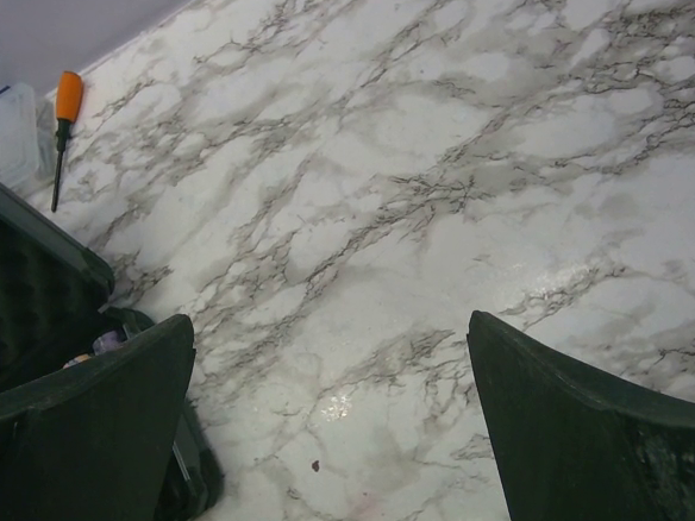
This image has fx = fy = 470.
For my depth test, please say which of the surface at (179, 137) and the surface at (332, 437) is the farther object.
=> The surface at (179, 137)
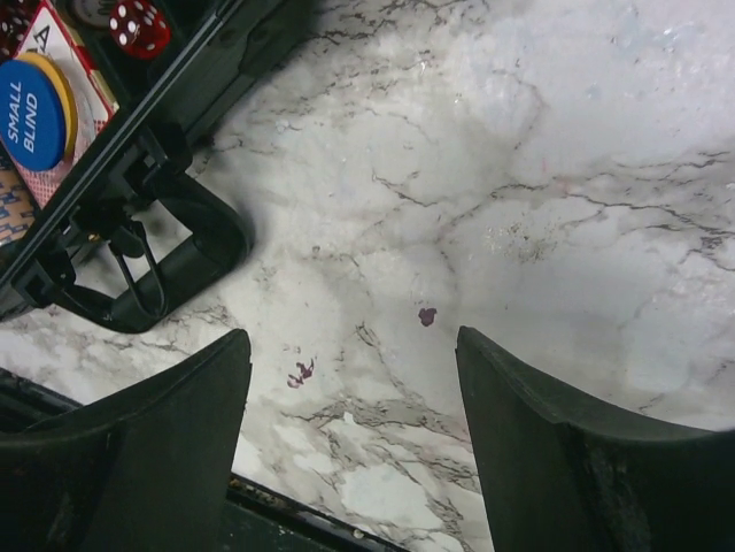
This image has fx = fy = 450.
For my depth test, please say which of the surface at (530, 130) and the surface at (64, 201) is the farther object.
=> The surface at (64, 201)
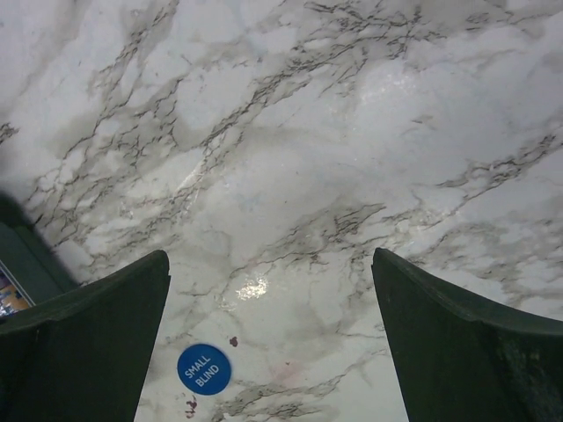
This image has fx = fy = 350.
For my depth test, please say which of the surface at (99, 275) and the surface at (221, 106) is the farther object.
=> The surface at (99, 275)
